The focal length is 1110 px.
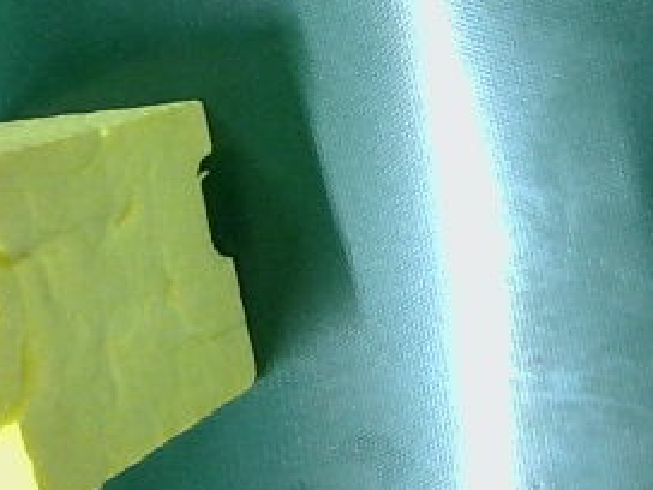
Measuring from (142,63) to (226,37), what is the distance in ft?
0.072

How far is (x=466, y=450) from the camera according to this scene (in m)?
0.215

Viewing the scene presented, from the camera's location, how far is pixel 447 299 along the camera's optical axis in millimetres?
208

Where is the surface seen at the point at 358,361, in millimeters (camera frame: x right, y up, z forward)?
(7, -23, 222)

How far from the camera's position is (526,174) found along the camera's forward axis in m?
0.193

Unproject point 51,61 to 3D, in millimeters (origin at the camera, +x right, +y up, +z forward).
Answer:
(-58, 39, 243)

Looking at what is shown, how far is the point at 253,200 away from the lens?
225mm

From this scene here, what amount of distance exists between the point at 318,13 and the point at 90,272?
0.203 feet

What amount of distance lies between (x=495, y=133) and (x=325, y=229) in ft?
0.137

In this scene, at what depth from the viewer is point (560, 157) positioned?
0.189 m

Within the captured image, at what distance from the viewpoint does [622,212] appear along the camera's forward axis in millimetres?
186

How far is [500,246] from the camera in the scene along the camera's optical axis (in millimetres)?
200

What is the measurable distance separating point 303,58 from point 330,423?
7.4 centimetres

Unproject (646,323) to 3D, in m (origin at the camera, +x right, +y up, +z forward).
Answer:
(0.055, -0.014, 0.189)

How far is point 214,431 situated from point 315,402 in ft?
0.090

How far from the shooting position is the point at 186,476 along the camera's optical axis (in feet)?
0.831

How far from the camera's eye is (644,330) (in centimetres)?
19.0

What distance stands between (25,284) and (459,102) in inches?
3.11
